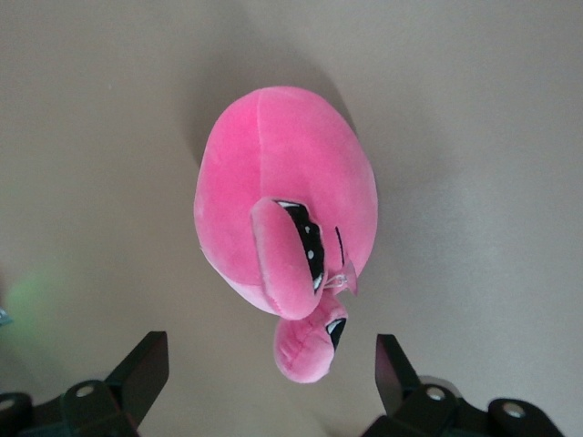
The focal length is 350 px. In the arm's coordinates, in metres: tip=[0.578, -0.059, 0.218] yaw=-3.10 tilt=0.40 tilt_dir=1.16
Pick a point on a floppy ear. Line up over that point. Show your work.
Floppy ear: pixel (292, 296)
Spot straight below the gripper: (320, 197)
Error right in the picture: about 0.008 m, after correcting for the viewing angle (in raw pixels, the point is left of the landing spot)
Error up in the picture: about 0.025 m, after correcting for the viewing angle (in raw pixels, the point is below the landing spot)
Picture right, in the arm's axes = (cos(yaw), sin(yaw)) = (cos(-3.10), sin(-3.10)) = (-0.999, -0.042)
Picture up, in the arm's axes = (-sin(yaw), cos(yaw)) = (0.042, -0.999)
Move = error right * picture right + error up * picture up = 0.008 * (-0.999, -0.042) + 0.025 * (0.042, -0.999) = (-0.007, -0.025) m
Target = tip + move = (0.578, -0.059) + (-0.007, -0.025) = (0.571, -0.084) m
Length of the move = sqrt((-0.007)^2 + (-0.025)^2) = 0.026 m
Already lined up (within 0.02 m)? 0.026 >= 0.02, so no
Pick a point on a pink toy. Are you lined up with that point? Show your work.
Pink toy: pixel (286, 200)
Spot straight below the gripper: (320, 197)
Error right in the picture: about -0.002 m
Error up in the picture: about 0.057 m
Picture right, in the arm's axes = (cos(yaw), sin(yaw)) = (cos(-3.10), sin(-3.10)) = (-0.999, -0.042)
Picture up, in the arm's axes = (-sin(yaw), cos(yaw)) = (0.042, -0.999)
Move = error right * picture right + error up * picture up = -0.002 * (-0.999, -0.042) + 0.057 * (0.042, -0.999) = (0.004, -0.057) m
Target = tip + move = (0.578, -0.059) + (0.004, -0.057) = (0.582, -0.116) m
Length of the move = sqrt(0.004^2 + (-0.057)^2) = 0.057 m
Lined up (within 0.02 m)? 0.057 >= 0.02, so no
